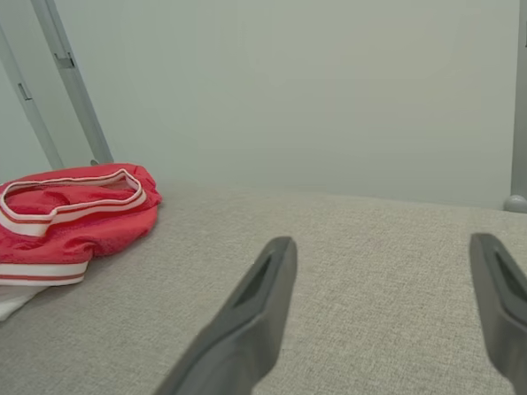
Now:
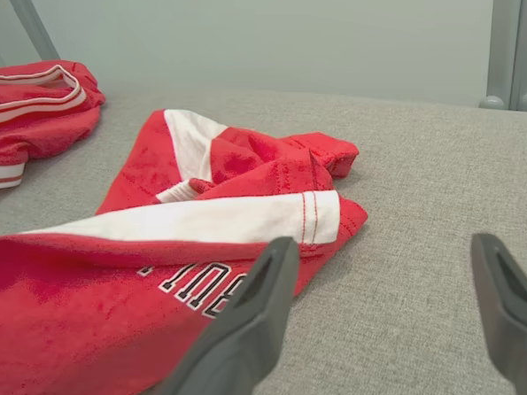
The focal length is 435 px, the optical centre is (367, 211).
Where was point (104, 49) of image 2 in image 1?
[152, 146]
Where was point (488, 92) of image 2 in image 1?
[512, 192]
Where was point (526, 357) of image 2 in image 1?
on the gripper
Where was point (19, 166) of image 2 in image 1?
[83, 264]
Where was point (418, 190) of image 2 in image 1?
[461, 297]
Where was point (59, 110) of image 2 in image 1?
[122, 210]
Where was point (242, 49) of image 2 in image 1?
[279, 149]
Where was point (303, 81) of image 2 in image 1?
[335, 179]
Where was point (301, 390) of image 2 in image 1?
out of view
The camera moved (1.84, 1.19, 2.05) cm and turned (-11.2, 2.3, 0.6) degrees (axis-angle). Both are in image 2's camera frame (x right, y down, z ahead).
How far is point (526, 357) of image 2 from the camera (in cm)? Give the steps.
Match in image 1: it moves with the camera, so can't triangulate
Estimated depth ≈ 7.4 cm
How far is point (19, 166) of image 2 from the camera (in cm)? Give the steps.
Match in image 1: (83, 264)
Lens distortion: too large to triangulate
Estimated depth ≈ 31.4 cm
